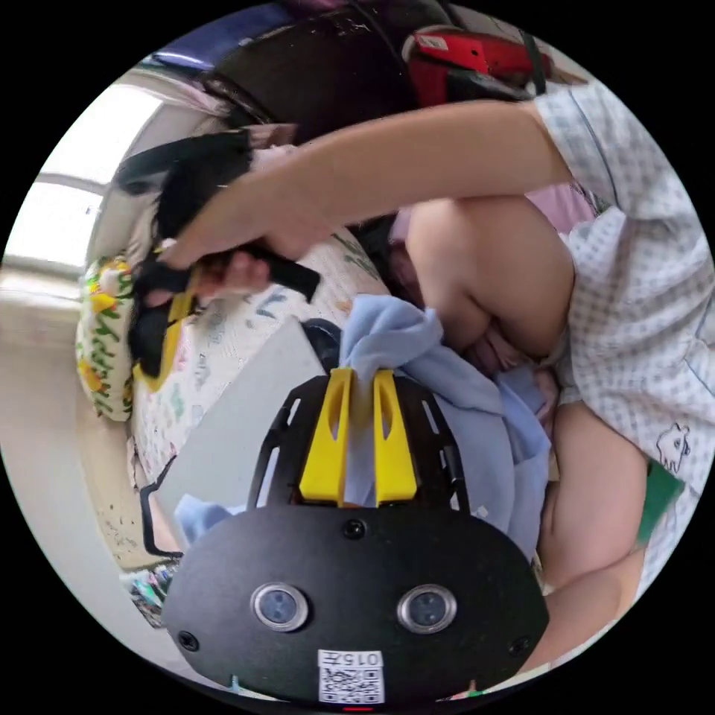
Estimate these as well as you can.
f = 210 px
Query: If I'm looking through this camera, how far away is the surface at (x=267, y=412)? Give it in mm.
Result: 172 millimetres
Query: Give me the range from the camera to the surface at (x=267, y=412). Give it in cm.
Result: 17.1 centimetres
